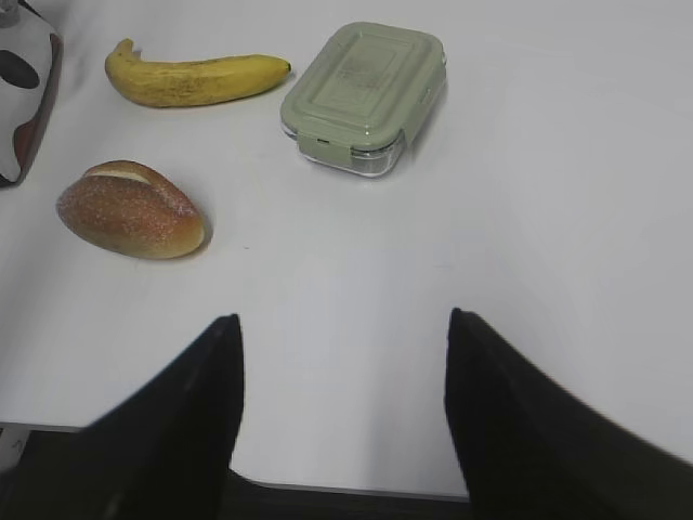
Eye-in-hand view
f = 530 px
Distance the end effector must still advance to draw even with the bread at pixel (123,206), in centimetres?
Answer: 25.6
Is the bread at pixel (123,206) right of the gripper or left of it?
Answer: left
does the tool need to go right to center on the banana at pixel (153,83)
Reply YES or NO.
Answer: NO.
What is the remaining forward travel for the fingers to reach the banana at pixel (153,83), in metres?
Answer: 0.412
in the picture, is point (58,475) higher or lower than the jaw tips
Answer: Lower.
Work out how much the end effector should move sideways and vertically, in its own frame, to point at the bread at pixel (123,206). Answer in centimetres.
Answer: 15.0 left; 6.0 down
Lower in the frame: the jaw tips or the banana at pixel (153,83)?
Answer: The jaw tips.
